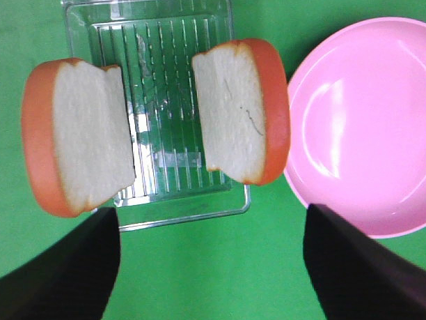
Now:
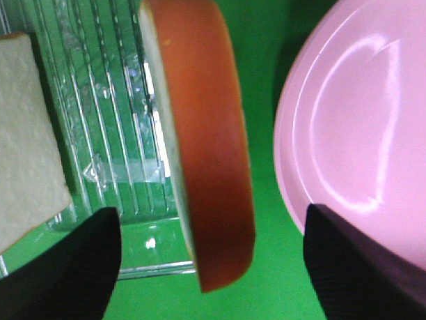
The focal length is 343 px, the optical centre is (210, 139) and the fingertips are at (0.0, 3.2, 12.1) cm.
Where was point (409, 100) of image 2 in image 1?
[350, 115]
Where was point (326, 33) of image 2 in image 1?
[303, 72]
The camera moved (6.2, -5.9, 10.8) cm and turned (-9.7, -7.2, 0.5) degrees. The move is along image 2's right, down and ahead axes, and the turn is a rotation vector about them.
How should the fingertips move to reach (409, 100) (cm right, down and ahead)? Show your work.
In image 1: (350, 115)
Lens distortion: small
With the camera's turn undone = (350, 115) rotated by (9.7, 7.2, -0.5) degrees = (408, 50)
Shift in y = 50 − 100 = -50 px
Pixels from centre = 50 − 139 = -89 px
Depth = (focal length × move down − pixels from centre × move ahead) / shift = (343 × (-5.9) − (-89) × 10.8) / (-50) = (-2023.7 − (-961.2)) / (-50) = -1062.5 / (-50) = 21.2 cm
Right of the camera ≈ 12.1 cm
Down from the camera ≈ -2.4 cm
Offset = (right, down, depth) − fingertips = (12.1, -2.4, 21.2) − (0.0, 3.2, 12.1) = (12.1, -5.6, 9.1) cm
If I closed now, would that point be between the fingertips? no
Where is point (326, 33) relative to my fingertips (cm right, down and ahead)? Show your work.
In image 1: (303, 72)
Lens distortion: small
With the camera's turn undone = (303, 72) rotated by (9.7, 7.2, -0.5) degrees = (357, 3)
Shift in x = 357 − 326 = 31 px
Pixels from centre = 357 − 210 = 147 px
Depth = (focal length × move right − pixels from centre × move ahead) / shift = (343 × 6.2 − 147 × 10.8) / 31 = (2126.6 − 1587.6) / 31 = 539 / 31 = 17.4 cm
Right of the camera = (x − centre x) × depth / focal length = (326 − 210) × 17.4 / 343 = 5.9 cm
Down from the camera = (y − centre y) × depth / focal length = (33 − 139) × 17.4 / 343 = -5.4 cm
Offset = (right, down, depth) − fingertips = (5.9, -5.4, 17.4) − (0.0, 3.2, 12.1) = (5.9, -8.6, 5.3) cm
If I closed now, would that point be between the fingertips? no
